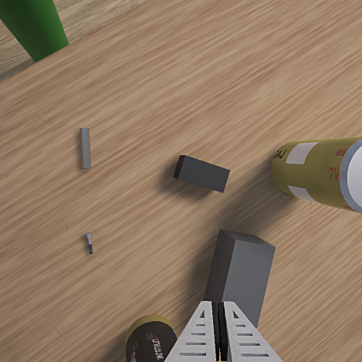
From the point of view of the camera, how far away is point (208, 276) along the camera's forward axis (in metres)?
0.361

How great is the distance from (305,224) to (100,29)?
31.1cm

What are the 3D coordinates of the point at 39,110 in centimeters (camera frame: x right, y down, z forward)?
(-13.4, -6.6, 31.0)

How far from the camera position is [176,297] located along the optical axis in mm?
355

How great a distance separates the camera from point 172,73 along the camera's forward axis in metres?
0.334

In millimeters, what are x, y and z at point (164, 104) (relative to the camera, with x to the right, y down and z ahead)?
(-18, -79, 335)

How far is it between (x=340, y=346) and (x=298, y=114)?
0.306 metres

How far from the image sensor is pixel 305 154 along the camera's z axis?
304mm

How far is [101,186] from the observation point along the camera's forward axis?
1.076 ft

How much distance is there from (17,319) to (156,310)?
0.135 metres

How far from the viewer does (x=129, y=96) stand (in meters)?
0.326

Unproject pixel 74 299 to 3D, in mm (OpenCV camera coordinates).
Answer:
(-108, 121, 332)

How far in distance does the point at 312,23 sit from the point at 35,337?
1.478ft

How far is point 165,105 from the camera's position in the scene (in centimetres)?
33.5

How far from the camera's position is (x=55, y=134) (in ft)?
1.033

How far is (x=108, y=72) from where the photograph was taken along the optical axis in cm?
32.0
